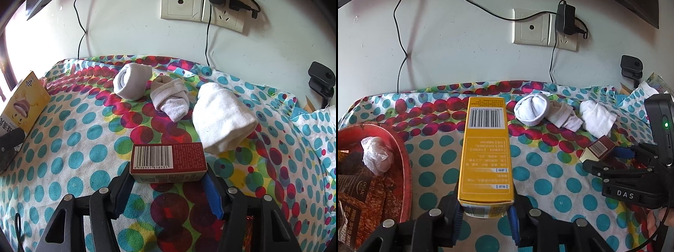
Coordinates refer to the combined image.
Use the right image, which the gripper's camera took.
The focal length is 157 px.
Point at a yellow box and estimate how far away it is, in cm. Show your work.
Position in the image: (485, 153)
Edge pixels: (461, 157), (511, 157)
Size in pixels = 511 - 461 = 50 px
Actual size ≈ 3.0 cm
Depth = focal length × actual size / size in pixels = 157 × 3.0 / 50 = 9.4 cm
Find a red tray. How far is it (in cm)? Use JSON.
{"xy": [405, 158], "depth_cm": 16.9}
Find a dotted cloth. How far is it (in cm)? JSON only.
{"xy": [540, 184], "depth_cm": 18.6}
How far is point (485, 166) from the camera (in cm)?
8.9
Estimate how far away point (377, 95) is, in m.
0.34
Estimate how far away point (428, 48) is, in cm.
29.1
